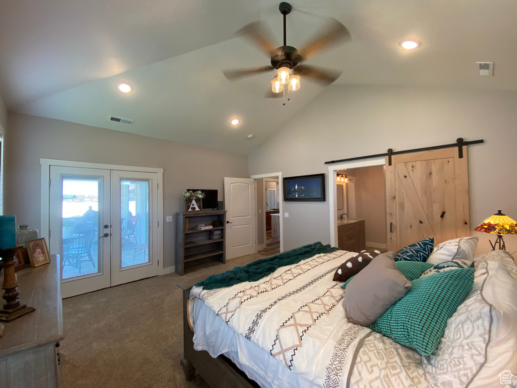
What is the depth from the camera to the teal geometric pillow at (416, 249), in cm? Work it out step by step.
Edge pixels: (394, 259), (433, 246)
Physical size parallel to the image plane ≈ 38.8 cm
Size in the image = √((433 - 394)² + (259 - 246)²) = 41 px
Focal length ≈ 220 px
Distance = focal length × physical size / size in the image = 220 × 38.8 / 41 = 208.2 cm
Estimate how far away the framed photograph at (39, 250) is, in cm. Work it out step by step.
Edge pixels: (34, 239), (41, 265)
Physical size parallel to the image plane ≈ 22.0 cm
Size in the image = √((41 - 34)² + (265 - 239)²) = 27 px
Distance = focal length × physical size / size in the image = 220 × 22.0 / 27 = 179.3 cm
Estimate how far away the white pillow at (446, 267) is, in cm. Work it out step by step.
Edge pixels: (421, 274), (473, 263)
Physical size parallel to the image plane ≈ 35.1 cm
Size in the image = √((473 - 421)² + (274 - 263)²) = 53 px
Distance = focal length × physical size / size in the image = 220 × 35.1 / 53 = 145.7 cm
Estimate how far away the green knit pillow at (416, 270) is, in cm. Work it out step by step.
Edge pixels: (395, 263), (433, 265)
Physical size parallel to the image plane ≈ 27.7 cm
Size in the image = √((433 - 395)² + (265 - 263)²) = 38 px
Distance = focal length × physical size / size in the image = 220 × 27.7 / 38 = 160.4 cm
